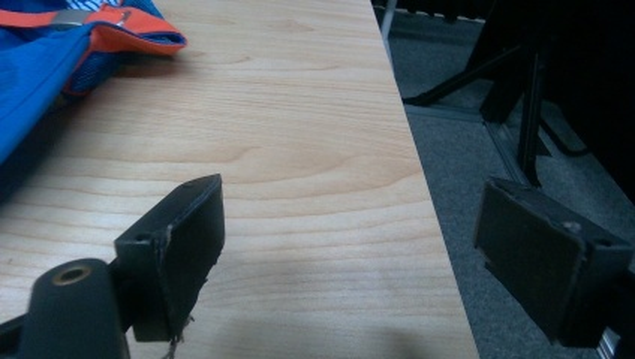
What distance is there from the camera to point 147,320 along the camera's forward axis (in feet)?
0.215

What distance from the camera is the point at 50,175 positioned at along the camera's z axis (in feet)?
0.479

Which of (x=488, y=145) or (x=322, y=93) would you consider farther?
(x=488, y=145)

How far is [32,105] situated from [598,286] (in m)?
0.186

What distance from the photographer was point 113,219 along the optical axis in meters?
0.134

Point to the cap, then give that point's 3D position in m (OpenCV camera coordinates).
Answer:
(45, 60), at (-0.128, -0.056, 0.153)

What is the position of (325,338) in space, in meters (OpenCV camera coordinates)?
(0.003, 0.055, 0.112)

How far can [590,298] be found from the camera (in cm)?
6.2

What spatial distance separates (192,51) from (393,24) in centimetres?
194.3

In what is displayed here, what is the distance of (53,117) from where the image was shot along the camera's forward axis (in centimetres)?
17.2

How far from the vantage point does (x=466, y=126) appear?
1.299m

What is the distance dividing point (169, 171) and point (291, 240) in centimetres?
6.9

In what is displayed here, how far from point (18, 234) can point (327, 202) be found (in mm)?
124

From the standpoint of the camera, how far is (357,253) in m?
0.136

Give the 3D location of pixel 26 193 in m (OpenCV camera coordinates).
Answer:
(-0.124, 0.006, 0.138)

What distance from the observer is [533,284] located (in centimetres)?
7.2

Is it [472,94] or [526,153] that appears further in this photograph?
[472,94]

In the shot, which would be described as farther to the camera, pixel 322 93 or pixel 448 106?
pixel 448 106
